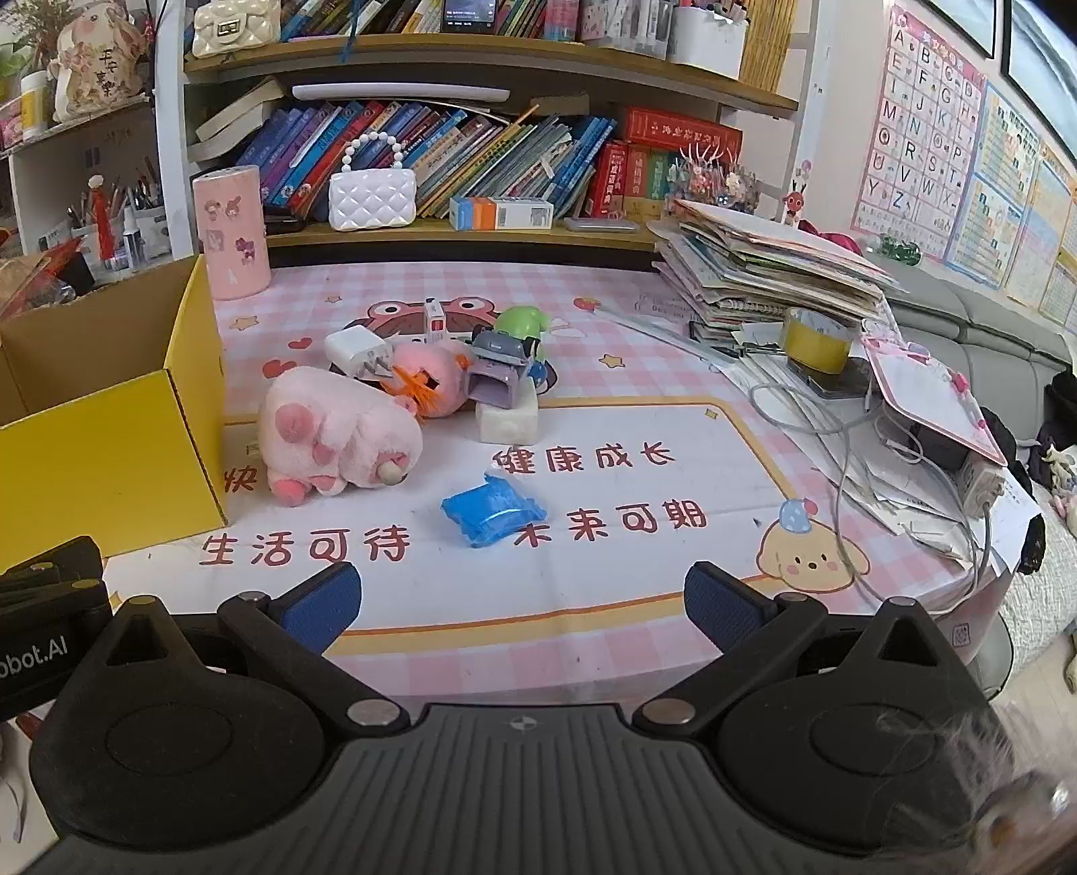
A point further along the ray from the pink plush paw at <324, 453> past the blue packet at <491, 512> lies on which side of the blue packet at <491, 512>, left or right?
right
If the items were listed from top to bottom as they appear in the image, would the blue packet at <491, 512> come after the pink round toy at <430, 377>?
yes
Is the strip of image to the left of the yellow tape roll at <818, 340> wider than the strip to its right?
yes
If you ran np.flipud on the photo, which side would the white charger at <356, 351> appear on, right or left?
left
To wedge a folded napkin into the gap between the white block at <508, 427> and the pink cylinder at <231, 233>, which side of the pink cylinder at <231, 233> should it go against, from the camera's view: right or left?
right
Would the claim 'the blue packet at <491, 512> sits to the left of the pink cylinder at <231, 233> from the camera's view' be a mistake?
yes
